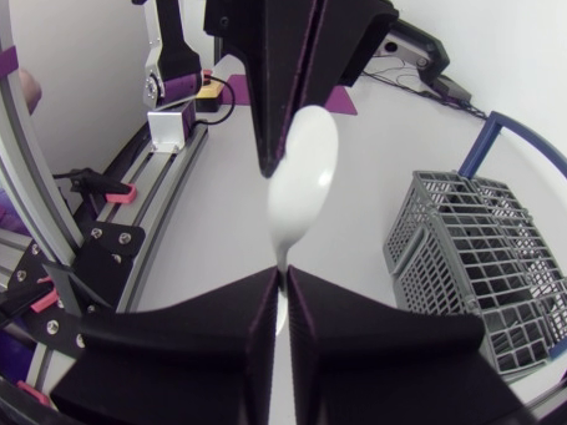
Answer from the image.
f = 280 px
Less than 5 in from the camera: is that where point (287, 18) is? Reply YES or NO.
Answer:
YES
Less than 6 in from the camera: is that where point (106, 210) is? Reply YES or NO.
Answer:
NO
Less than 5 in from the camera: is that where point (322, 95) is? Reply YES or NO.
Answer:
YES
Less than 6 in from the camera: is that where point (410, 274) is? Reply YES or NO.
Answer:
NO
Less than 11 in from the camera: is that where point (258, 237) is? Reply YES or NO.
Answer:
NO
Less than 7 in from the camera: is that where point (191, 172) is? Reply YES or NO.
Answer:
NO
